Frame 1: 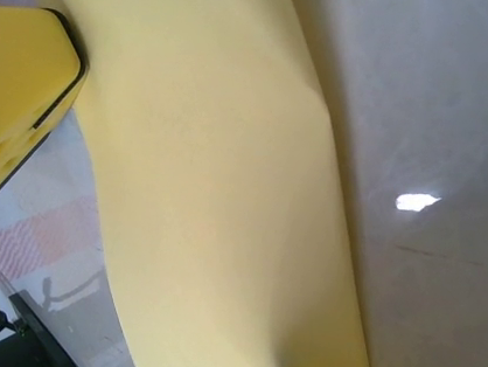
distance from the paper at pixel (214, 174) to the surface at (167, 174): 1.9 cm
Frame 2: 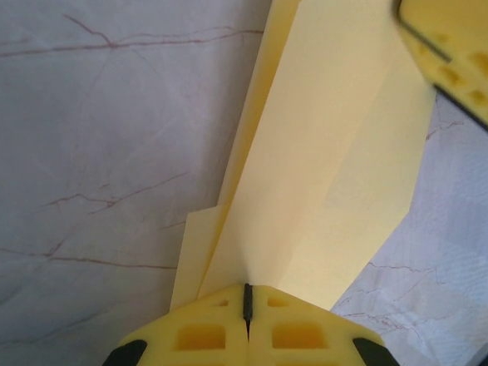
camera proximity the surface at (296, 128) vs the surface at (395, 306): the surface at (296, 128)
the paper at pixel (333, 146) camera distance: 9.6 cm
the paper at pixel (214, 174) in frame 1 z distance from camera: 9.1 cm
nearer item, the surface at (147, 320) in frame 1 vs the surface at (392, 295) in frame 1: the surface at (392, 295) in frame 1
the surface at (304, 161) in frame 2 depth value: 9.0 cm
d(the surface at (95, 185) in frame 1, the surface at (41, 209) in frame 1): 10.2 cm
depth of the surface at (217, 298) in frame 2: 8.0 cm
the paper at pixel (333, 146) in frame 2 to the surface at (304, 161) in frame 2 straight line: 1.2 cm
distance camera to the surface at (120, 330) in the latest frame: 7.3 cm
